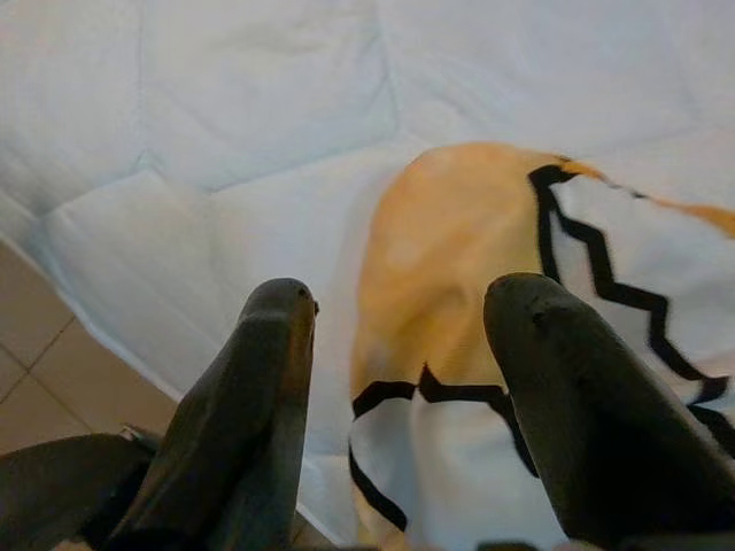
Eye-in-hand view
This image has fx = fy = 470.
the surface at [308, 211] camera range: 7.7 in
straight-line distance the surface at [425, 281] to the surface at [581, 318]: 2.3 in
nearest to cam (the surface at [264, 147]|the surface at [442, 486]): The surface at [442, 486]
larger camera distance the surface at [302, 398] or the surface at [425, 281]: The surface at [425, 281]
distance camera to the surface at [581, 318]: 3.0 in
